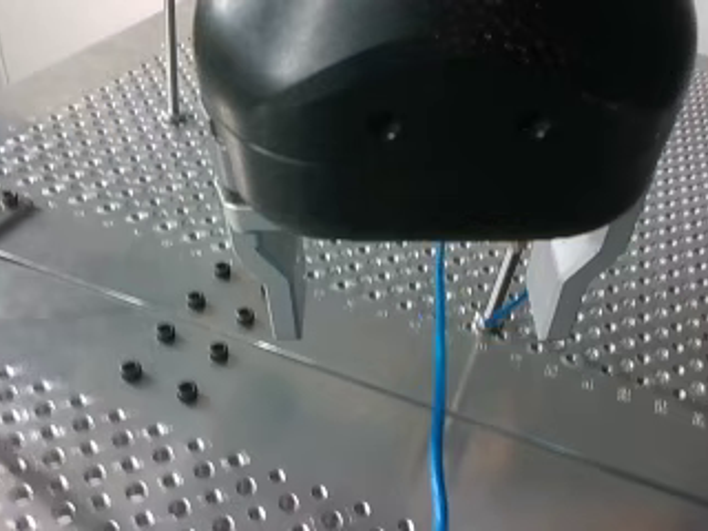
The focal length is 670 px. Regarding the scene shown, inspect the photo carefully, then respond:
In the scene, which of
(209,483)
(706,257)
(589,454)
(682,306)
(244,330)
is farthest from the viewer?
(706,257)

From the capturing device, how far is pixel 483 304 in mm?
411

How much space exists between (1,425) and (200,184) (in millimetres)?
221

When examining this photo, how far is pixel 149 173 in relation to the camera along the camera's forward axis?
476 mm

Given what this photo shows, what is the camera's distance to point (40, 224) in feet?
1.361

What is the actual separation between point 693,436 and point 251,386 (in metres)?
0.231

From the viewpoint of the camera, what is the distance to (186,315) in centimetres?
36.9

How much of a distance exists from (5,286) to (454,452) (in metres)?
0.254

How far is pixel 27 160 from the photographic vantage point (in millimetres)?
467

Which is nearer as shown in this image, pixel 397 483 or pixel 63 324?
pixel 397 483

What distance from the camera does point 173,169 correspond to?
48.4 cm

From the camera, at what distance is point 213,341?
356mm

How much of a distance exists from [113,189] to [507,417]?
295 millimetres

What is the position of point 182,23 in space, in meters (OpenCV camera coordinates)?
(-0.174, -0.246, 0.697)

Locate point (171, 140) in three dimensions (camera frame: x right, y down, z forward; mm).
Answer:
(-138, -94, 515)

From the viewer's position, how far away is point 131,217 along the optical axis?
1.426 feet

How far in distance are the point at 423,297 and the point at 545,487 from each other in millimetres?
138

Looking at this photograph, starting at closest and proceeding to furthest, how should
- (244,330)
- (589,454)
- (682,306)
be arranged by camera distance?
(589,454) < (244,330) < (682,306)

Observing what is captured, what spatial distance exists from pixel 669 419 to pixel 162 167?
36.5 centimetres

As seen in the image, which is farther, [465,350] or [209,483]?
[465,350]

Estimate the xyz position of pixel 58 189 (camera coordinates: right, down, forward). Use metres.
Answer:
(-0.193, -0.050, 0.447)

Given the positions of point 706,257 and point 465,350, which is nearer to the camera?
point 465,350

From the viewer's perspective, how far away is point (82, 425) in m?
0.307
